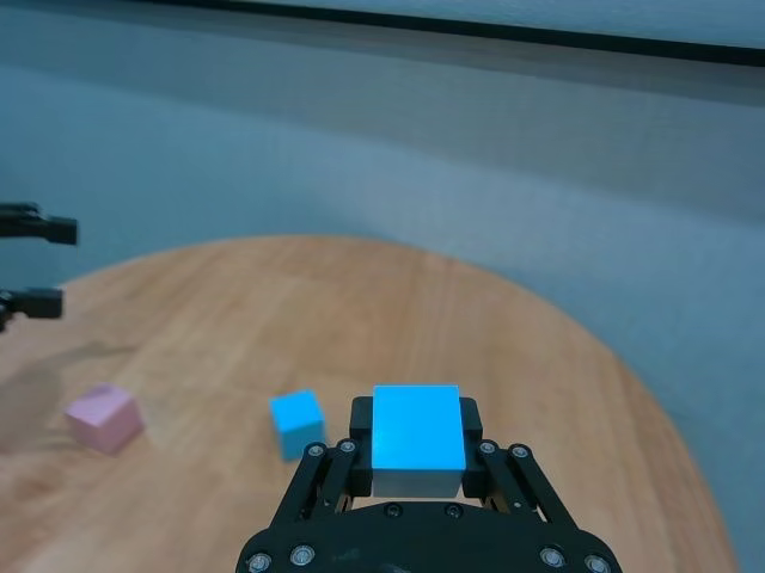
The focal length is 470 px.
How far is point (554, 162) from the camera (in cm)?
46.4
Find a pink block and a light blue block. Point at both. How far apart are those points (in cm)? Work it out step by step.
Pink block: at (104, 418), depth ~ 30.0 cm
Light blue block: at (418, 442), depth ~ 14.2 cm
Offset in the image plane ~ 19.3 cm
Depth offset = 30.0 - 14.2 = 15.8 cm
Straight-line distance = sqrt(offset in the image plane**2 + depth offset**2) = sqrt(19.3**2 + 15.8**2) = 24.9 cm
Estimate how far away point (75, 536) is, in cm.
26.7
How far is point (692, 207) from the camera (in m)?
0.425
